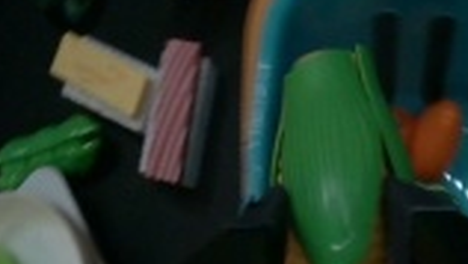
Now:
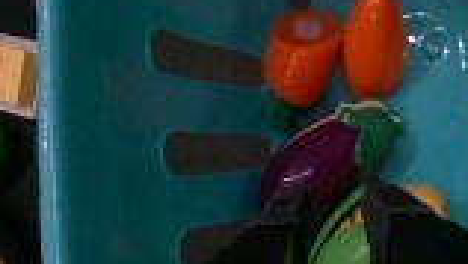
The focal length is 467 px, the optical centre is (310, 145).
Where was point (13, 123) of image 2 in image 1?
[112, 131]
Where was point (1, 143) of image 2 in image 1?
[99, 145]
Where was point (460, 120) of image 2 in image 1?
out of view
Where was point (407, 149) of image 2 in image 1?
hidden
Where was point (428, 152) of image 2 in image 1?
out of view
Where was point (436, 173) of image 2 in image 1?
out of view
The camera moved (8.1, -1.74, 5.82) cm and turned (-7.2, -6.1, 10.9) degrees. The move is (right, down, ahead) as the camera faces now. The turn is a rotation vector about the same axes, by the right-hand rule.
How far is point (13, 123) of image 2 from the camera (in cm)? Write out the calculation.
Same point in image 1: (112, 131)
Lens distortion: small
With the camera's turn undone = (112, 131) rotated by (7.2, 6.1, -10.9) degrees = (162, 106)
Disparity in x = 162 - 13 = 149 px
Pixels from centre = 162 - 310 = -148 px
Depth = (focal length * move right - pixels from centre * move ahead) / disparity = (467 * 8.1 - (-148) * 5.82) / 149 = (3782.7 - (-861.36)) / 149 = 4644.06 / 149 = 31.2 cm
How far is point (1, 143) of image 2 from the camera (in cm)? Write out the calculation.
Same point in image 1: (99, 145)
Lens distortion: small
With the camera's turn undone = (99, 145) rotated by (7.2, 6.1, -10.9) degrees = (154, 121)
Disparity in x = 154 - 1 = 153 px
Pixels from centre = 154 - 310 = -156 px
Depth = (focal length * move right - pixels from centre * move ahead) / disparity = (467 * 8.1 - (-156) * 5.82) / 153 = (3782.7 - (-907.92)) / 153 = 4690.62 / 153 = 30.7 cm
